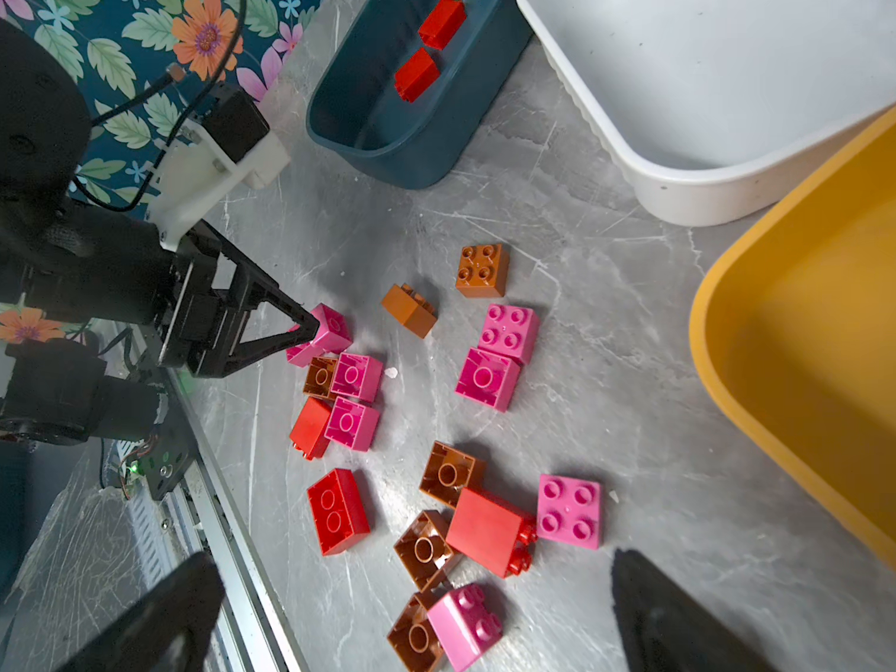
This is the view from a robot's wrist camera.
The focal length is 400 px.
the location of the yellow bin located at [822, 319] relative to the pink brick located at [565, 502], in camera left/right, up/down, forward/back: 117 millimeters to the right, 91 millimeters up and 23 millimeters back
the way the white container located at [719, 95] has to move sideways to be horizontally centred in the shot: left.
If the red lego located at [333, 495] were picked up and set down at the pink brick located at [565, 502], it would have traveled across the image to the right.
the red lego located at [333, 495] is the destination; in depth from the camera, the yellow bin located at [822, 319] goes farther
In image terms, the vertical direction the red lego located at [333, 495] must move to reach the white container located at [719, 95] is up.
